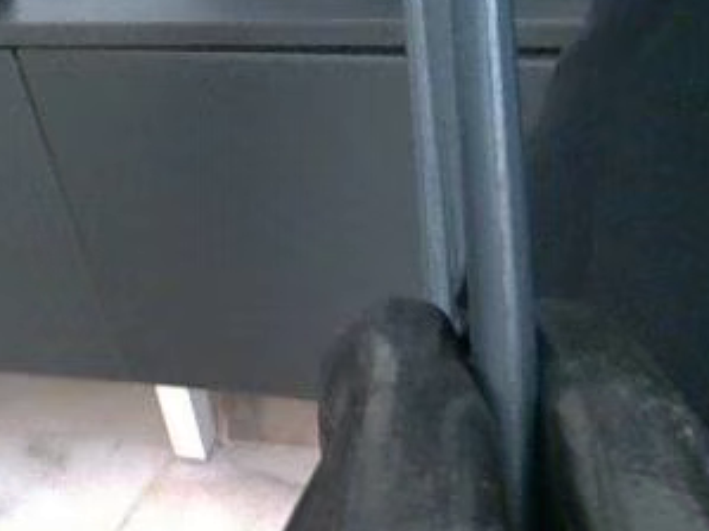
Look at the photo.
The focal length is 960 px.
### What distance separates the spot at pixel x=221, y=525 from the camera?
95.9 cm.

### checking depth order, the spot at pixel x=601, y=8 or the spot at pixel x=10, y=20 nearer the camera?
The spot at pixel x=601, y=8.

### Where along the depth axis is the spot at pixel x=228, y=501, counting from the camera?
97.9 cm.

